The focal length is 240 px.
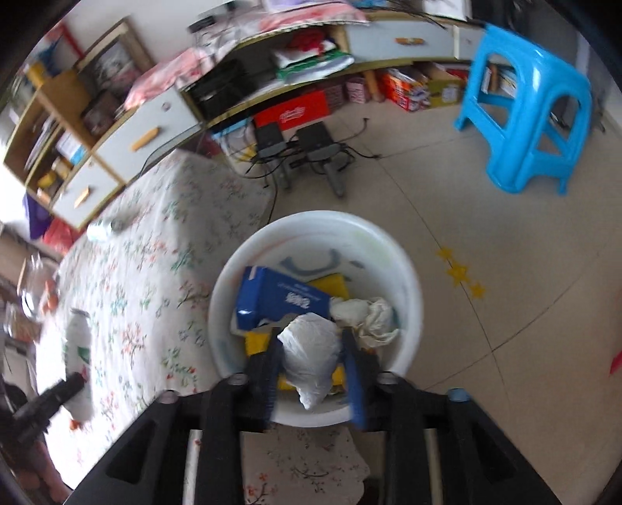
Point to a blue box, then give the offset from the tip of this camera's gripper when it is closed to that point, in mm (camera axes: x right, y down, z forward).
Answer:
(280, 299), offset (-33, -10, 108)

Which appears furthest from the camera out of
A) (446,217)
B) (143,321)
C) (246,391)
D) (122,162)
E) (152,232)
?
(122,162)

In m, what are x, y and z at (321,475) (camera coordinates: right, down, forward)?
(0.010, 0.234, 0.205)

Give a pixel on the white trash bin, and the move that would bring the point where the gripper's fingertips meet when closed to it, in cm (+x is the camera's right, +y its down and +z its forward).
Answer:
(229, 288), offset (-8.3, -2.2, 9.8)

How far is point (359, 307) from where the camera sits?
0.899 feet

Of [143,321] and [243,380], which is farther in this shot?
[143,321]

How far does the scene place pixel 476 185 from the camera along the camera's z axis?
53.3 cm

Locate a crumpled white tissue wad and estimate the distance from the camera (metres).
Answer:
(311,356), 0.103 metres

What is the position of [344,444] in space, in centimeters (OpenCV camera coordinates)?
(4.8, 25.6, 28.9)

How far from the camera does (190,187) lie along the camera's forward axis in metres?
0.312

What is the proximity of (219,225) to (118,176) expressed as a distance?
707mm

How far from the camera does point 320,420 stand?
15.3 cm

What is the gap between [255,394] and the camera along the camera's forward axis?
0.073 meters

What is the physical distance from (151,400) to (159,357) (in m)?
0.048

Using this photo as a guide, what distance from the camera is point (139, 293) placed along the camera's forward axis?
0.232m

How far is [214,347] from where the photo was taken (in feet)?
0.641

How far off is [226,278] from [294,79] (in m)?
0.706

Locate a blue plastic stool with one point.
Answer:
(525, 113)

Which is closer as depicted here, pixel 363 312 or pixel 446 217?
pixel 363 312

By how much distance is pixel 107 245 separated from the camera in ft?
0.998

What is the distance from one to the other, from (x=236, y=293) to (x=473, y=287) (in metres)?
0.477
